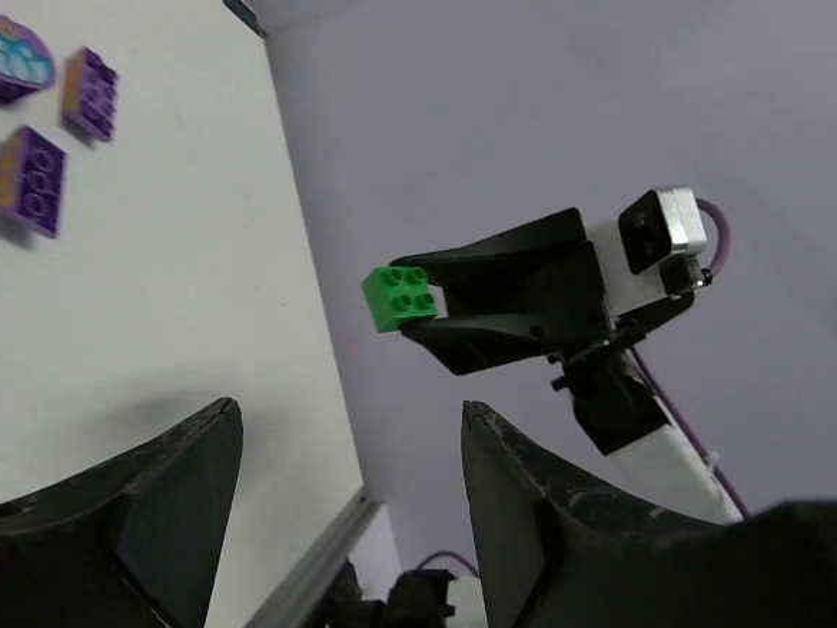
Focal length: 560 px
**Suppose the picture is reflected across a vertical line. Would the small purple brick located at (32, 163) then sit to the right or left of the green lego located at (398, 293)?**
right

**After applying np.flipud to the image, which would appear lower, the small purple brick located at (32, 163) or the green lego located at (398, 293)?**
the small purple brick

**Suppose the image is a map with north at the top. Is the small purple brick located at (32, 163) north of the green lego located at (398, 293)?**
yes

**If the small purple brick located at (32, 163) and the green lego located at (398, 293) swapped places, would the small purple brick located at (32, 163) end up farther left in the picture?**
no

